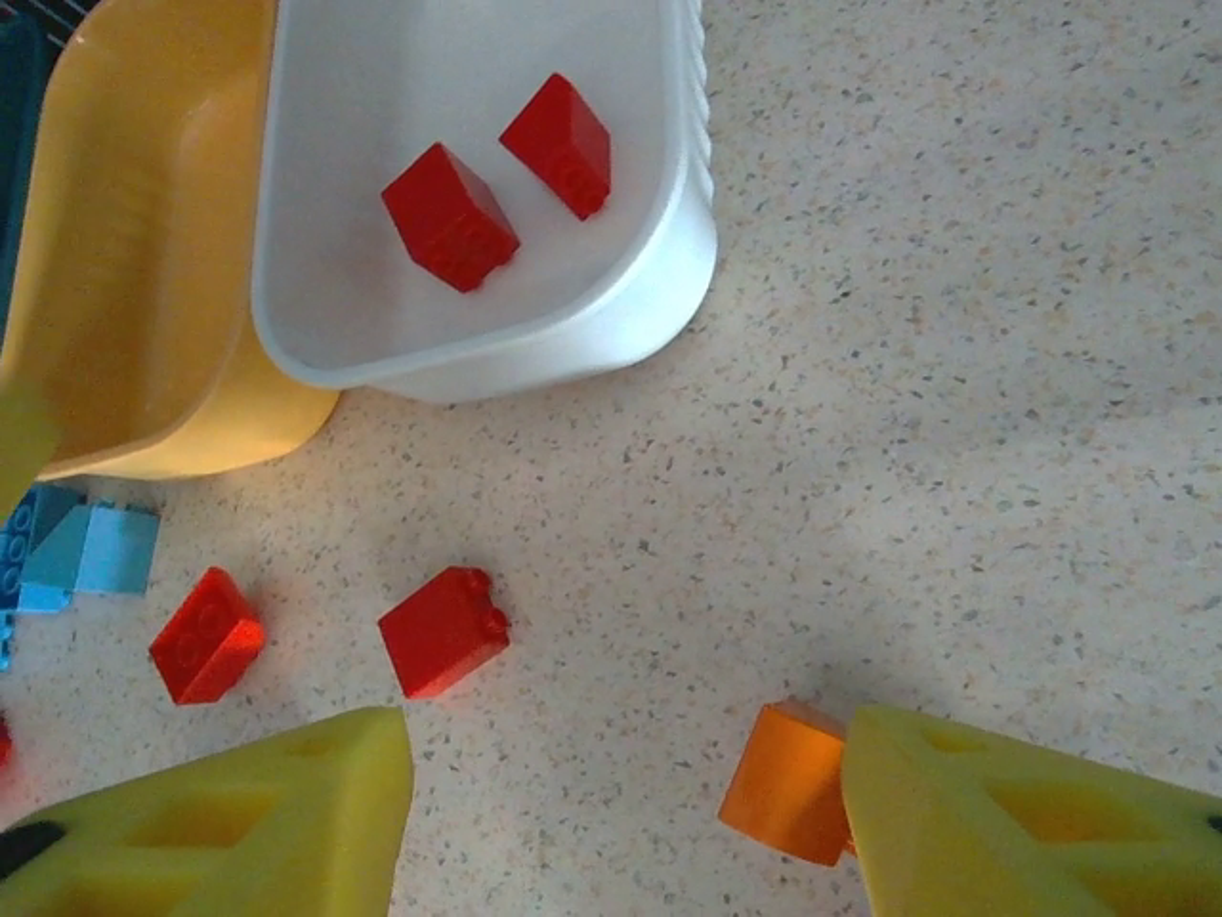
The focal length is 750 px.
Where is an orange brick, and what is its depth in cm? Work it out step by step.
Location: (785, 780)
Endpoints: (777, 849), (830, 722)
Size in the image = sqrt((830 - 777)^2 + (849 - 722)^2) = 138 px
True size: about 3.3 cm
Depth = focal length * true size / size in the image = 750 * 3.3 / 138 = 17.9 cm
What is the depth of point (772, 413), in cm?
23.7
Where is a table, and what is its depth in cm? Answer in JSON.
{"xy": [957, 384], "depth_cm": 21.4}
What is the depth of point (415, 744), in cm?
27.0
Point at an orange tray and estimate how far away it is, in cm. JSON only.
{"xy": [132, 287], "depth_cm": 38.3}
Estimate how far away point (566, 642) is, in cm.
25.2
